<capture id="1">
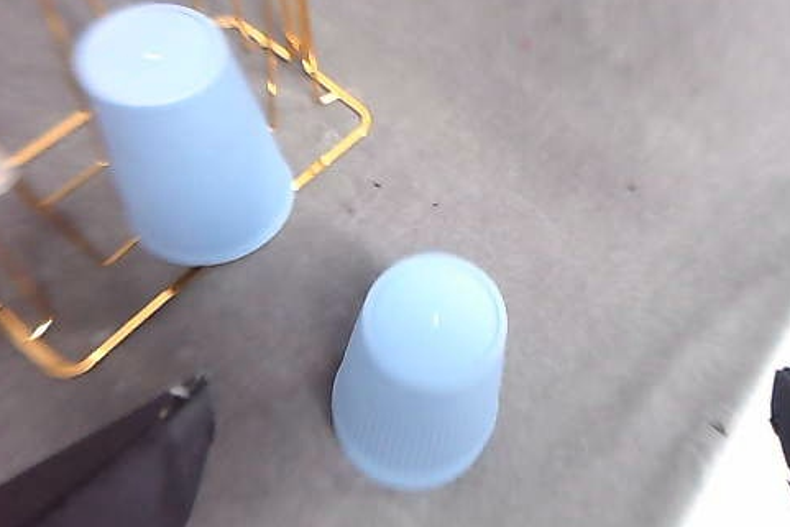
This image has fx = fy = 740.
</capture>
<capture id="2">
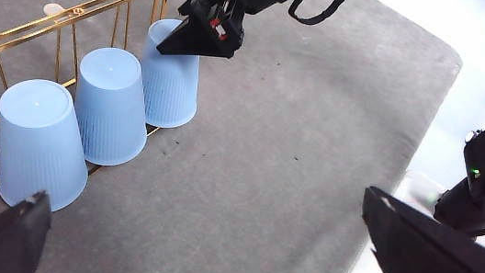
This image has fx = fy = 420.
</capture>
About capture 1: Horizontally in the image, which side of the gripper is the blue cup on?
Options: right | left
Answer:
left
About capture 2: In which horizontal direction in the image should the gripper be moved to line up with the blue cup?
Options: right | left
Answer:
left
